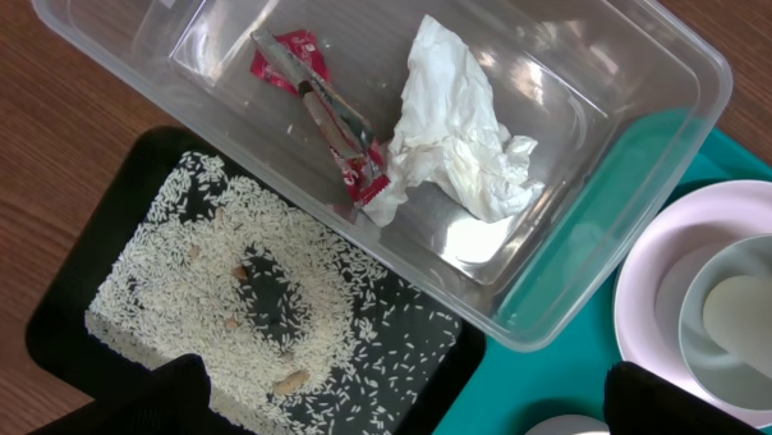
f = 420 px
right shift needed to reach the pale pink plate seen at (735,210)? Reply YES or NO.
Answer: YES
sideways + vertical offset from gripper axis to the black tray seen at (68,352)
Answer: 25.9 centimetres to the left / 14.8 centimetres down
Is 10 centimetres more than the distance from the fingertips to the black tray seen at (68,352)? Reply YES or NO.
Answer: NO
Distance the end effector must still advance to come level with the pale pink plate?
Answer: Roughly 21.5 centimetres
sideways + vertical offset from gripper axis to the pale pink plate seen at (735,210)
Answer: 24.6 centimetres to the right / 5.0 centimetres down
